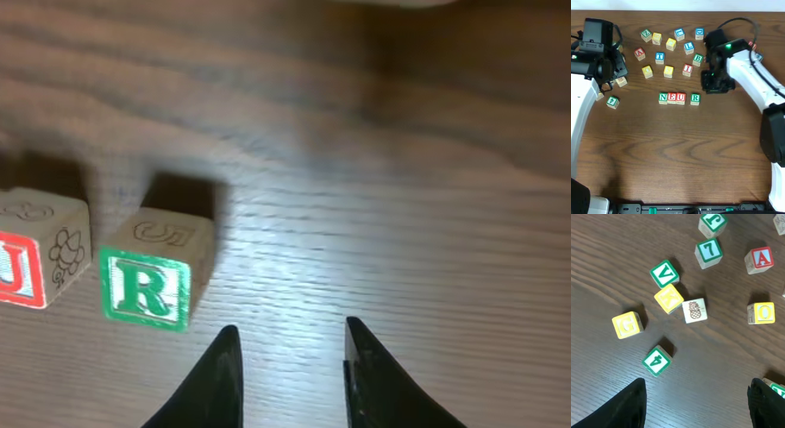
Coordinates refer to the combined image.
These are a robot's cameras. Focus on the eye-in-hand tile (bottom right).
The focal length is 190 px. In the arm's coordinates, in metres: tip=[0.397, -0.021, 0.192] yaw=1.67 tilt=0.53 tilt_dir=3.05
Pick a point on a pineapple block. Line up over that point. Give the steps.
Pineapple block: at (694, 311)
Where the gripper would land: (681, 351)
Gap right in the image ≈ 0.017 m
Gap up in the image ≈ 0.058 m
Image right, in the arm's axes = (cos(yaw), sin(yaw)) = (cos(1.67), sin(1.67)) = (-0.099, 0.995)
Image up, in the arm's axes = (-sin(yaw), cos(yaw)) = (-0.995, -0.099)
Move = gap right × image right + gap up × image up = 0.017 × (-0.099, 0.995) + 0.058 × (-0.995, -0.099) = (-0.059, 0.011) m
New position = tip + move = (0.397, -0.021) + (-0.059, 0.011) = (0.338, -0.010) m
Length of the move = √((-0.059)² + 0.011²) = 0.060 m
Lined up before moving (within 0.02 m)? 0.060 ≥ 0.02, so no
